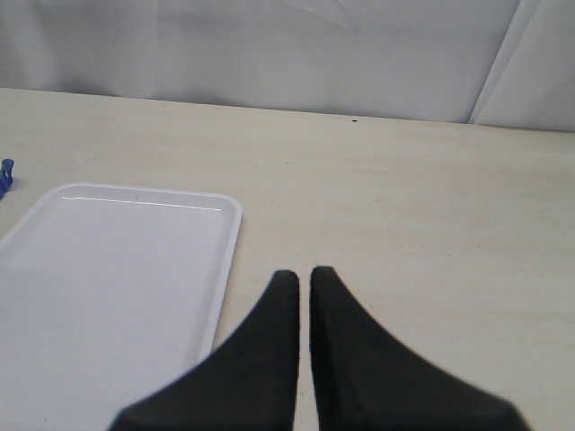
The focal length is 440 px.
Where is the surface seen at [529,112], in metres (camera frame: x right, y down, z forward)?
(0.348, -0.122, 0.640)

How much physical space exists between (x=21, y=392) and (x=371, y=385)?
0.313 m

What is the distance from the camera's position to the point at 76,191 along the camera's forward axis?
46.0 cm

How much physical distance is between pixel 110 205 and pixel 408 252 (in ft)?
0.989

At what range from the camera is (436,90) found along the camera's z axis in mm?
638

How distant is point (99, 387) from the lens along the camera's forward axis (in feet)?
0.982

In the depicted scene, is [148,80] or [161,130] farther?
[148,80]

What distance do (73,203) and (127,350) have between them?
197mm

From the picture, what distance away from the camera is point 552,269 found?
1.372ft

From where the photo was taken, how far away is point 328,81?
25.38 inches

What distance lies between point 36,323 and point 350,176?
35.0 cm

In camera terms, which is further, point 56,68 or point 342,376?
point 56,68

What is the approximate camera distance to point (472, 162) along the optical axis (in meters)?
0.578

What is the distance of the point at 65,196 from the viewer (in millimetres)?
456

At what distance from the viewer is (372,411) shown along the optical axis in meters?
0.053

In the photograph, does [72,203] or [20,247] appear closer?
[20,247]

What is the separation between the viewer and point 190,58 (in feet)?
2.132

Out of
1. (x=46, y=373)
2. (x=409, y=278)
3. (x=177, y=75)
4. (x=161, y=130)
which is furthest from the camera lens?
(x=177, y=75)

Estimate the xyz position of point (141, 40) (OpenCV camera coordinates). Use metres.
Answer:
(-0.208, -0.226, 0.642)

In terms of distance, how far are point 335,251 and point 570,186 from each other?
33.1 cm

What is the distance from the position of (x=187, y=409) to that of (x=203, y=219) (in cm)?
39.9

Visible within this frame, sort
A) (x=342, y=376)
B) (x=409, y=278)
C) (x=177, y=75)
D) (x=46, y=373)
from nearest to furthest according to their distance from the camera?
(x=342, y=376) < (x=46, y=373) < (x=409, y=278) < (x=177, y=75)

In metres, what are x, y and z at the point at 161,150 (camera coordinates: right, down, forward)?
(-0.157, -0.059, 0.556)
